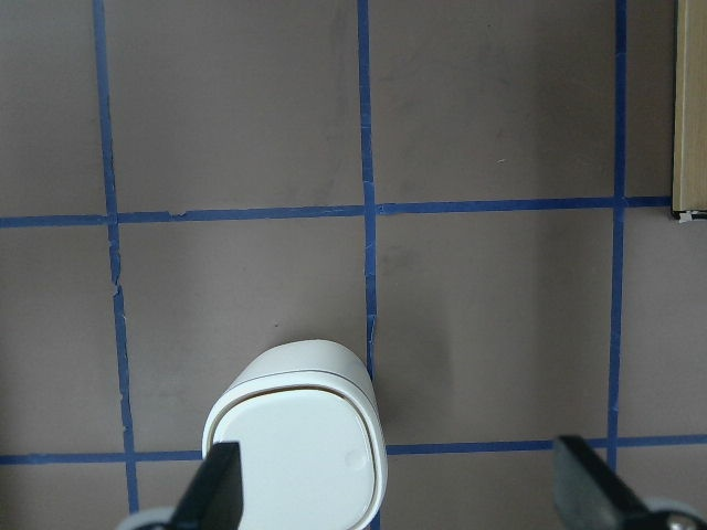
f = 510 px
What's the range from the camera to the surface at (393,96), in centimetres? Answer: 47.0 centimetres
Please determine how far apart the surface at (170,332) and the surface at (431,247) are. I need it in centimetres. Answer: 26.4 centimetres
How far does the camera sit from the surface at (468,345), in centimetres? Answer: 49.5 centimetres
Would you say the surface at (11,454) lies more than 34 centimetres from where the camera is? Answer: Yes
